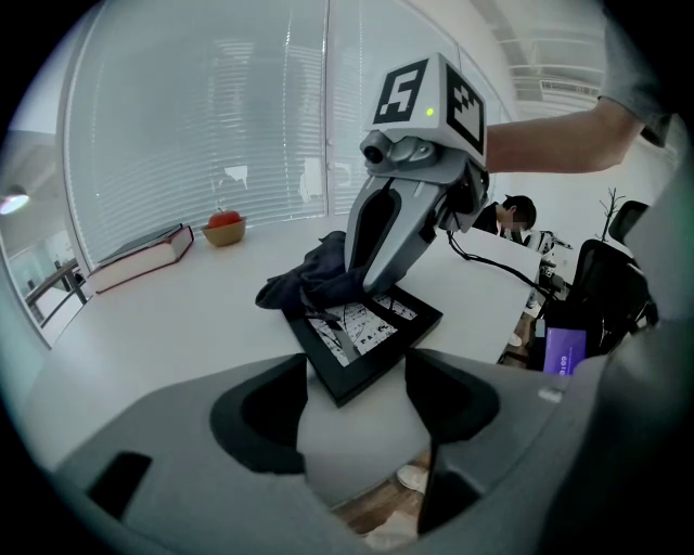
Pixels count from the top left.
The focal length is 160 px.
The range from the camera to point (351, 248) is 0.156 m.
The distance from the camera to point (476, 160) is 0.085 m.
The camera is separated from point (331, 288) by 0.136 m.
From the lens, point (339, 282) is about 0.137 m away.
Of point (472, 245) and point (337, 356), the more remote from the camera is point (472, 245).
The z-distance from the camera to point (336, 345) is 0.114 m.
